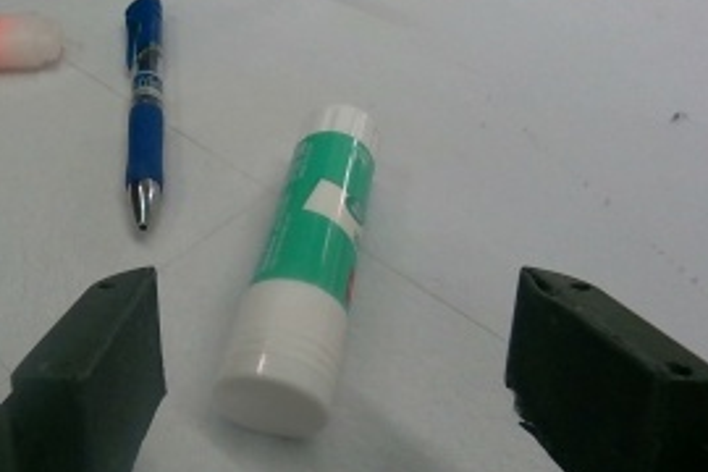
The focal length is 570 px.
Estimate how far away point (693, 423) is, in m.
0.067
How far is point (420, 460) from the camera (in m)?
0.128
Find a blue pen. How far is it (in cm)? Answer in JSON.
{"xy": [145, 11], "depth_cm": 23.8}
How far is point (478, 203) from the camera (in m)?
0.181
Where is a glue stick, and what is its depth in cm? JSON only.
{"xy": [276, 386], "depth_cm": 11.3}
